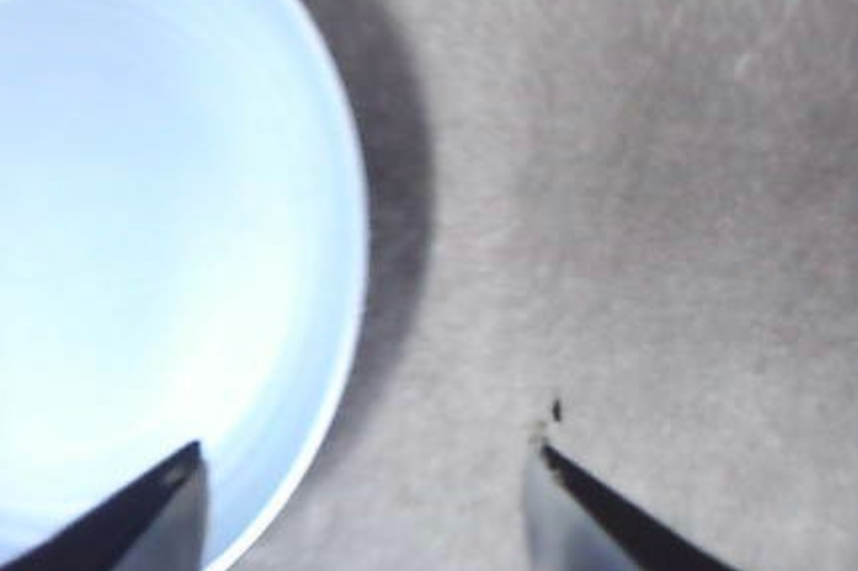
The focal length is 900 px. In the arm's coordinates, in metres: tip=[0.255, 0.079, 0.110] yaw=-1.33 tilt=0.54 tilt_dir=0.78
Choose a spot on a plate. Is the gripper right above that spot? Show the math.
Plate: pixel (34, 214)
Going straight down, the gripper lands at: (489, 448)
Gap right in the image ≈ -0.130 m
Gap up in the image ≈ 0.062 m
Image right, in the arm's axes = (cos(yaw), sin(yaw)) = (cos(-1.33), sin(-1.33)) = (0.238, -0.971)
Image up, in the arm's axes = (-sin(yaw), cos(yaw)) = (0.971, 0.238)
Move = gap right × image right + gap up × image up = -0.130 × (0.238, -0.971) + 0.062 × (0.971, 0.238) = (0.029, 0.141) m
Target = tip + move = (0.255, 0.079) + (0.029, 0.141) = (0.284, 0.220) m
Distance to move = √(0.029² + 0.141²) = 0.144 m
Lined up (within 0.02 m)? 0.144 ≥ 0.02, so no
